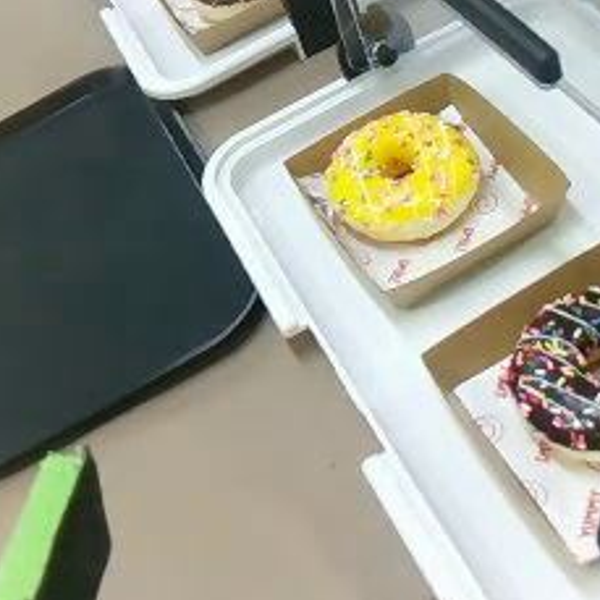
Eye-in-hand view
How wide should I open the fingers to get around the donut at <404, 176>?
4 in
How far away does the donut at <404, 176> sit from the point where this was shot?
23 in
